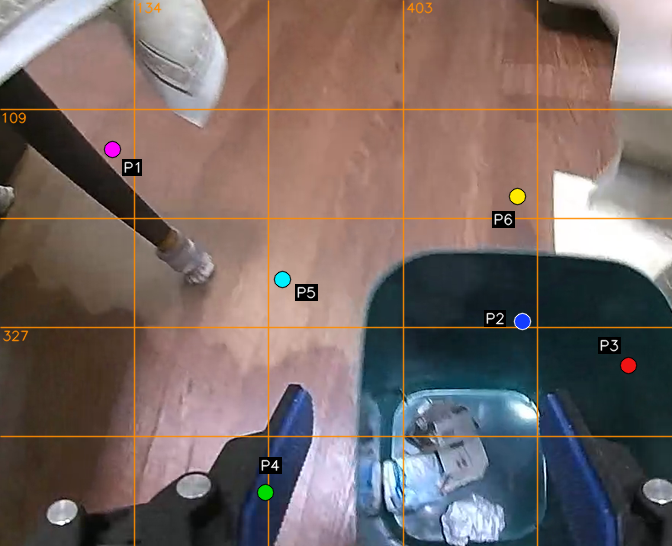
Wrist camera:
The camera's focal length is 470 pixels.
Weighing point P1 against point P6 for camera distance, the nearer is point P6.
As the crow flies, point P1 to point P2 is 79.6 cm.
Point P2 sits 38.9 cm from the camera.
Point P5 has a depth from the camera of 64.1 cm.
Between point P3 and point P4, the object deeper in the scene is point P3.
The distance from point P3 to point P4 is 35.4 cm.
